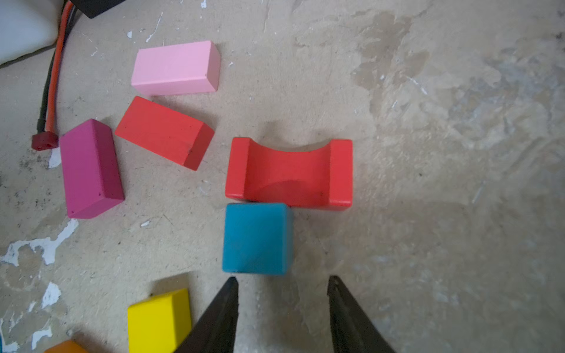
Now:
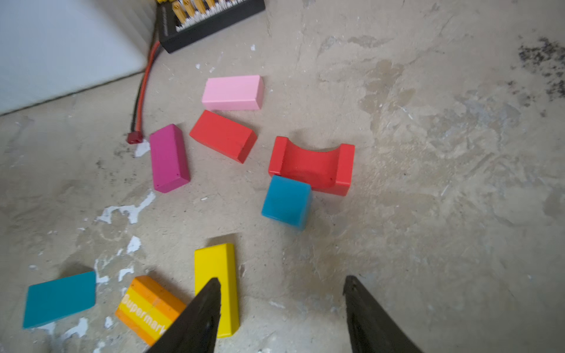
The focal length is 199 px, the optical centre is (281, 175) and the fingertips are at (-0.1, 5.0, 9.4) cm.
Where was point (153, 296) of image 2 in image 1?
out of view
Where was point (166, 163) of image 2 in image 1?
[85, 178]
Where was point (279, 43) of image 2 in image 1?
out of view
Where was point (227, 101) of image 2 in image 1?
[166, 81]
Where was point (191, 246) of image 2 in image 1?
[129, 293]
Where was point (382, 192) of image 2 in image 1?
[391, 202]
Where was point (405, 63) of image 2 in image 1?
[413, 14]
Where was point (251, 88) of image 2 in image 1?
[200, 61]
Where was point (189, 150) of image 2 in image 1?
[121, 154]
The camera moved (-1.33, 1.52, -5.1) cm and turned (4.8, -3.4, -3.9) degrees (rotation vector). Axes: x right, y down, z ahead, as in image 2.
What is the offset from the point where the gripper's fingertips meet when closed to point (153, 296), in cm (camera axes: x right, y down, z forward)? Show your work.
In image 1: out of view, so can't triangulate
Depth ≈ 15.5 cm
Right of the camera ≈ -10.0 cm
Down from the camera ≈ 8.8 cm
Offset = (right, down, depth) - fingertips = (-10.0, 8.8, 15.5) - (-0.1, 5.0, 9.4) = (-9.9, 3.8, 6.1) cm
If I closed now, would that point be between the fingertips? no
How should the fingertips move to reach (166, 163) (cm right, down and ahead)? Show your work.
In image 1: (85, 178)
Lens distortion: small
Without the rotation = (85, 178) rotated by (-4.8, 3.4, 3.9) degrees = (106, 182)
Parallax in x = 106 - 166 = -60 px
Pixels from centre = 106 - 281 = -175 px
Depth = (focal length · move right - pixels from centre · move ahead) / parallax = (199 · (-1.33) - (-175) · (-5.1)) / (-60) = (-264.67 - 892.5) / (-60) = -1157.17 / (-60) = 19.3 cm
Right of the camera = (x - centre x) · depth / focal length = (166 - 281) · 19.3 / 199 = -11.2 cm
Down from the camera = (y - centre y) · depth / focal length = (163 - 175) · 19.3 / 199 = -1.2 cm
Offset = (right, down, depth) - fingertips = (-11.2, -1.2, 19.3) - (-0.1, 5.0, 9.4) = (-11.1, -6.2, 9.9) cm
If I closed now, would that point be between the fingertips? no
